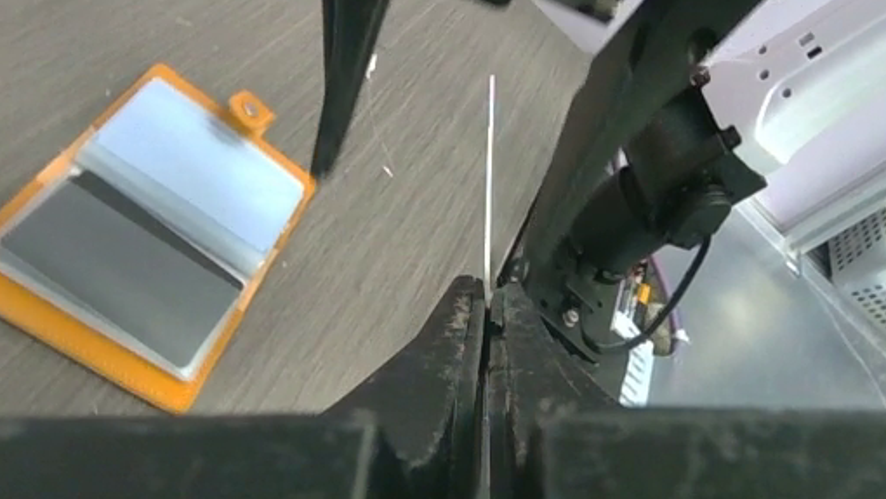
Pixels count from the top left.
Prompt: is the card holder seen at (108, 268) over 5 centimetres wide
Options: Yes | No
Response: Yes

